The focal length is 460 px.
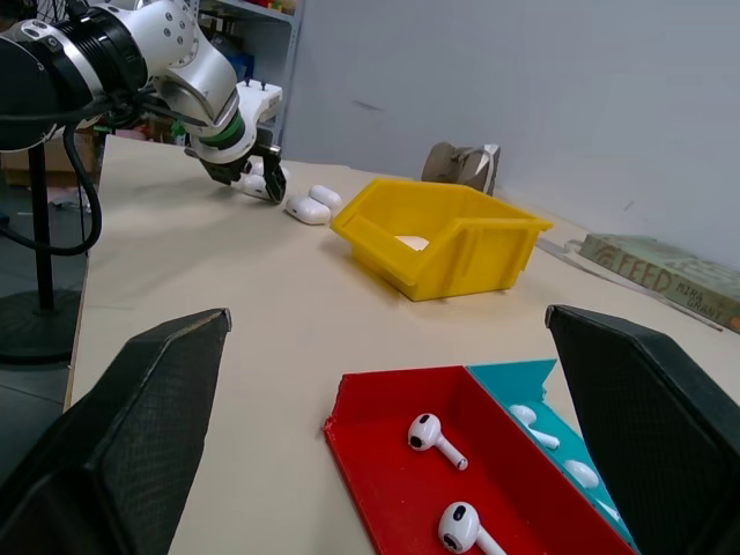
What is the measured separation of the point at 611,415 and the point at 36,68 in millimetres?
356

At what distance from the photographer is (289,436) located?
0.230 meters

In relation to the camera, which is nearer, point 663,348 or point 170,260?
point 663,348

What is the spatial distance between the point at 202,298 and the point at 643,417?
0.306 metres

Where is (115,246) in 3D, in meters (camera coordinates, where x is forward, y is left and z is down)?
(0.364, 0.200, -0.024)

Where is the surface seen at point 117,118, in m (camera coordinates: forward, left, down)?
(0.346, 0.189, -0.122)

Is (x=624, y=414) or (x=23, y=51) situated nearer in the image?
(x=624, y=414)

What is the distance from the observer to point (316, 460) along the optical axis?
22.0 centimetres

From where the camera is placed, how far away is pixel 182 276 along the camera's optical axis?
350 millimetres

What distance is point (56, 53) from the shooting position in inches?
11.41

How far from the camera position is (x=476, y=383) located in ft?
0.801

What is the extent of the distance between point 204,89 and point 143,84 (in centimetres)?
5.4

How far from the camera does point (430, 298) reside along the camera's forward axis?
1.385ft

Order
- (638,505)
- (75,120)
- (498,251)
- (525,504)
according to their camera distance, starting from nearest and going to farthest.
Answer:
(638,505) → (525,504) → (75,120) → (498,251)

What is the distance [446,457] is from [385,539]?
2.45 inches

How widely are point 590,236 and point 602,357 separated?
733 mm

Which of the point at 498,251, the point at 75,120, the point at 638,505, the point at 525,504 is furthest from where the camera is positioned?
the point at 498,251

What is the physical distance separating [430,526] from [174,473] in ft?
0.526

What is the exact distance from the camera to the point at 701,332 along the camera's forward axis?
20.99 inches

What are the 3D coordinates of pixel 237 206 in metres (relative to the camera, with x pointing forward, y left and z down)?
(0.535, 0.149, -0.083)

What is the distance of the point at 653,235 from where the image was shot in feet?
2.808

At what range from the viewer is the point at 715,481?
0.188 ft

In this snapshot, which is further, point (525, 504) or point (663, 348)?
point (525, 504)
